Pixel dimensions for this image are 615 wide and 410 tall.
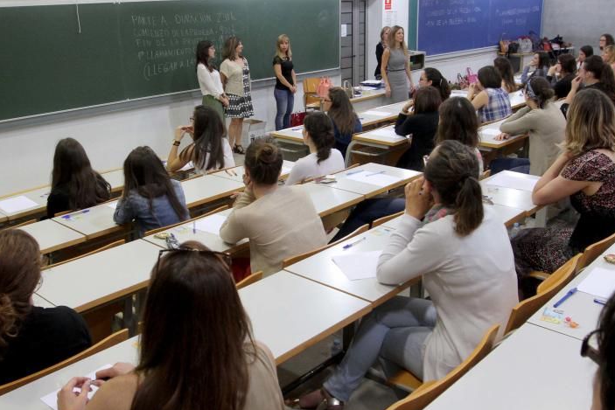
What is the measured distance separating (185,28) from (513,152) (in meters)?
4.04

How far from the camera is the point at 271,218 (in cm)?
313

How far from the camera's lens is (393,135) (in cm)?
589

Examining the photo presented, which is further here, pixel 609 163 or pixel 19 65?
pixel 19 65

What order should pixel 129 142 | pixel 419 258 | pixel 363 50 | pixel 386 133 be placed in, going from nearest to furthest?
1. pixel 419 258
2. pixel 386 133
3. pixel 129 142
4. pixel 363 50

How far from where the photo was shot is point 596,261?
2849 mm

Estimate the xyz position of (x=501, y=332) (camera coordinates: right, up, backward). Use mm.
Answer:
(754, -497, -2418)

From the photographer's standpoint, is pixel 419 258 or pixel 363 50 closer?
pixel 419 258

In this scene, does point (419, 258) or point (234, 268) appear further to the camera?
point (234, 268)

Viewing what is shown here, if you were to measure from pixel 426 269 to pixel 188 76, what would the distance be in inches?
226

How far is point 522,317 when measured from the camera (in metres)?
2.41

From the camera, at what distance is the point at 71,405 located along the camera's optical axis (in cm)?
164

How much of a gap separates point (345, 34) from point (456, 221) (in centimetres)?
832

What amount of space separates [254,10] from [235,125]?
1532 mm

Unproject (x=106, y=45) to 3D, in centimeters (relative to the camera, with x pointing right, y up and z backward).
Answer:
(-220, 174, -662)

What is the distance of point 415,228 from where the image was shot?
2751 mm

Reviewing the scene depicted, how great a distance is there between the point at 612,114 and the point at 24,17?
17.3ft

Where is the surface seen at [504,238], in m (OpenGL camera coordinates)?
(0.80, -0.14, -2.54)

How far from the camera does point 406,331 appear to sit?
2.62m

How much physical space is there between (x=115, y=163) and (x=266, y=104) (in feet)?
8.12

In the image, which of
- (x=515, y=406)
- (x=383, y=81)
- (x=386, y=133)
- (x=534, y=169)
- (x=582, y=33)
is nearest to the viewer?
(x=515, y=406)

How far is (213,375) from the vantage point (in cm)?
131

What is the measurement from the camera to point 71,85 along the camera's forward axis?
21.1 feet
